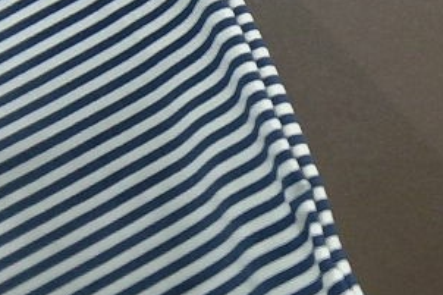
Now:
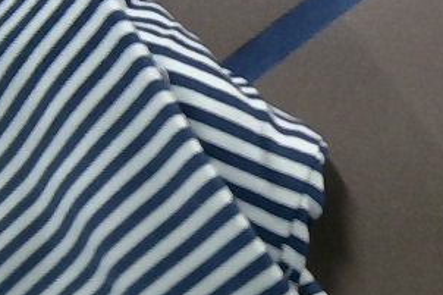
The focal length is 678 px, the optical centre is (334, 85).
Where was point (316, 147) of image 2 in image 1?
out of view
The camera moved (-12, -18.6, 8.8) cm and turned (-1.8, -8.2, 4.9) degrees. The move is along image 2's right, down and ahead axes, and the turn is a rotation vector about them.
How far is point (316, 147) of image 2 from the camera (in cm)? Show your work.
In image 1: out of view, so can't triangulate
Depth by eye ≈ 16.5 cm
